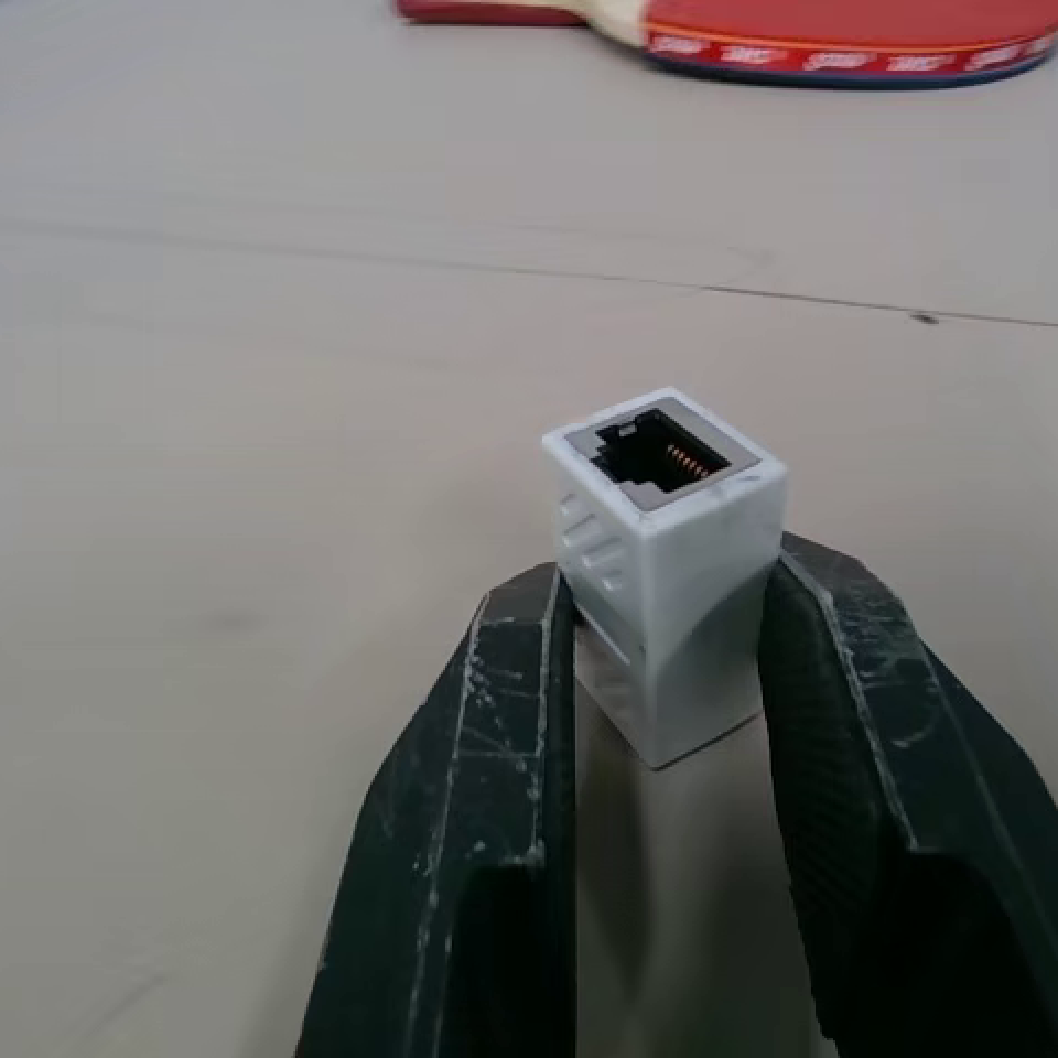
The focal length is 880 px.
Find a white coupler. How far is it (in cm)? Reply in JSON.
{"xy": [666, 569], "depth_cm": 8.1}
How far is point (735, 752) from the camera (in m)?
0.10
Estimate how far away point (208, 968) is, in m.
0.07
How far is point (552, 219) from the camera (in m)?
0.19
